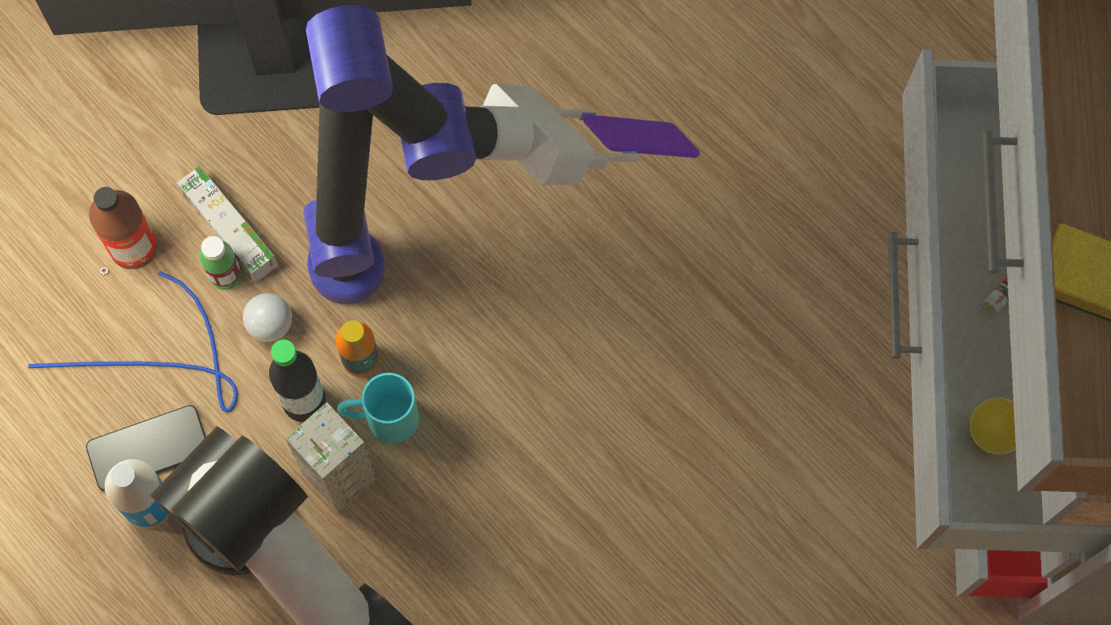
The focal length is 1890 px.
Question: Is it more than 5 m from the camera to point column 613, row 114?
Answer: No

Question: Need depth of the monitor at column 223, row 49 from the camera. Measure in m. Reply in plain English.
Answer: In this image, the depth of the monitor at column 223, row 49 is roughly 2.74 m.

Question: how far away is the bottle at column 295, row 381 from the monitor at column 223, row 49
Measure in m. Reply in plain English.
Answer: Taking depth into account, the monitor at column 223, row 49 and the bottle at column 295, row 381 are 0.59 m apart.

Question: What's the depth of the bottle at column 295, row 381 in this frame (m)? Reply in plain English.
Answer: The camera sees the bottle at column 295, row 381 at a depth of 2.43 m.

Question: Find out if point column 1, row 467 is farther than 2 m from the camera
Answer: Yes

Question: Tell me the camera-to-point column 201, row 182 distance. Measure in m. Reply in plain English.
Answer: Point column 201, row 182 appears at a camera distance of 2.65 m.

